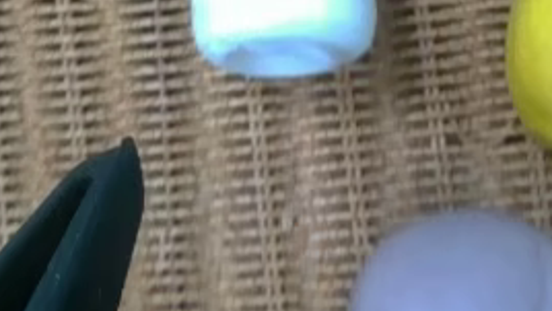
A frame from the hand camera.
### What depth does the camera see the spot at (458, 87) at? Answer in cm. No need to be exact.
21 centimetres

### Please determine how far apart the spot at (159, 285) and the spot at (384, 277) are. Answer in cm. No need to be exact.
7 centimetres

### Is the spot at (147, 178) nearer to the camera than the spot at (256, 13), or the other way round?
the spot at (256, 13)

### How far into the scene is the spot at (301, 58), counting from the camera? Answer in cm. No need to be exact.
19 centimetres

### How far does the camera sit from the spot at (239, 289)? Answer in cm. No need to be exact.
21 centimetres

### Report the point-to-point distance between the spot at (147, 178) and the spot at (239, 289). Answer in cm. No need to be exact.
5 centimetres

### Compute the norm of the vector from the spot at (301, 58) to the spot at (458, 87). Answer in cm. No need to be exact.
6 centimetres

